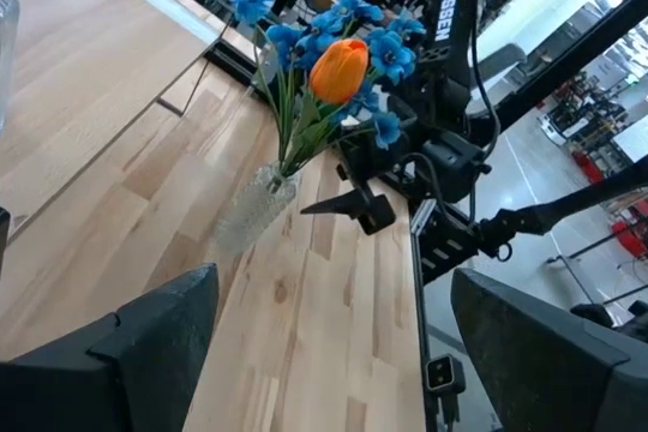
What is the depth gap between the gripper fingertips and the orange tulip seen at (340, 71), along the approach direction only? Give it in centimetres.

18.2 centimetres forward.

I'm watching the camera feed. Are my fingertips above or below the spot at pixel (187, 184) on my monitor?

Below.

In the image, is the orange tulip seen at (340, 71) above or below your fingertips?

Above.

